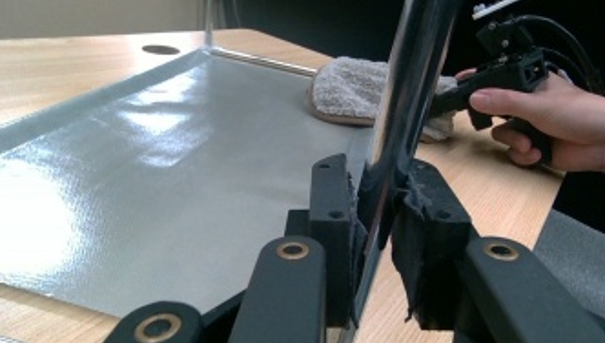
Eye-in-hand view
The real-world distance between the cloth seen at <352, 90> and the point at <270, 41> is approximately 332 mm.
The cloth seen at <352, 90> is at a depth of 438 mm.
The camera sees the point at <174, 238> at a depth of 240 mm.
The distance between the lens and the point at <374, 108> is 426 mm.
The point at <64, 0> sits 1539 mm from the camera.
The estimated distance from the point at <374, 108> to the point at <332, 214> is 359 mm.
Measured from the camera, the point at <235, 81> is 503 mm away.
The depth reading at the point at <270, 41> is 717 mm.
